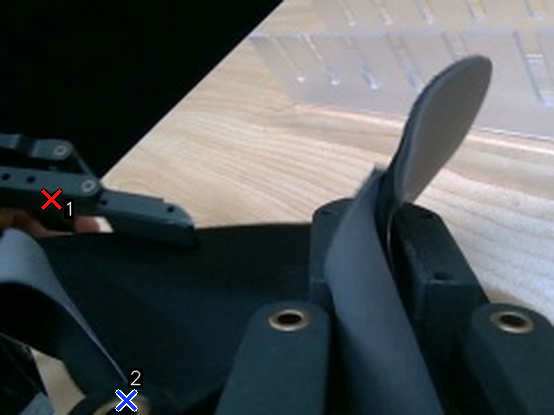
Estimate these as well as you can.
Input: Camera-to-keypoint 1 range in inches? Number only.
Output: 7.7
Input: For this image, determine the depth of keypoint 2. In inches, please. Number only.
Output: 2.4
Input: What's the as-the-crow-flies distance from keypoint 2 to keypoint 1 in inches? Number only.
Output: 5.9
